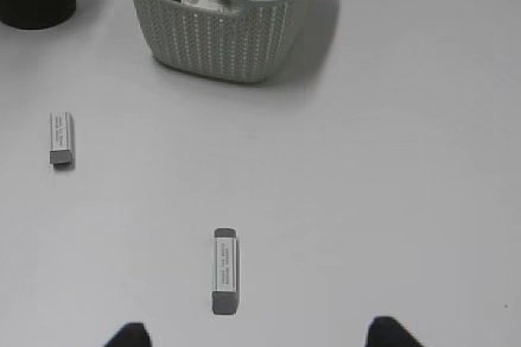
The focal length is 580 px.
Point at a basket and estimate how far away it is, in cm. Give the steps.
Pixel: (237, 44)
Opposite edges: (143, 30), (298, 30)
Span in the image = 298 - 143 = 155 px
Physical span ≈ 13.4 cm
Distance = focal length * physical span / span in the image = 580 * 13.4 / 155 = 50.1 cm
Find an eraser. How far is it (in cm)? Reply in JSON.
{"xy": [224, 237], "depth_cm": 41.0}
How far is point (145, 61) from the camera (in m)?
0.536
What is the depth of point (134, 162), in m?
0.459
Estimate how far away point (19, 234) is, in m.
0.409
